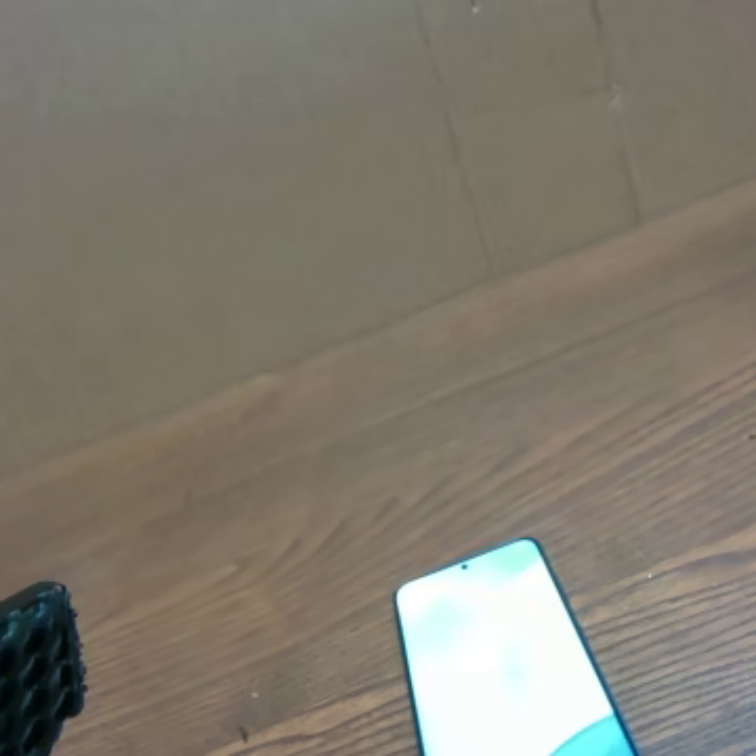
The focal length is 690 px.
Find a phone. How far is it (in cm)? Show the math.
Position in the image: (513, 696)
Opposite edges: (415, 704), (587, 643)
Apparent span = √((587 − 415)² + (704 − 643)²) = 182 px
True span ≈ 7.4 cm
Distance = focal length × true span / apparent span = 690 × 7.4 / 182 = 28.1 cm
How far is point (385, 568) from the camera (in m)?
0.359
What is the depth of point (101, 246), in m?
0.565
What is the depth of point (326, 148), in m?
0.568
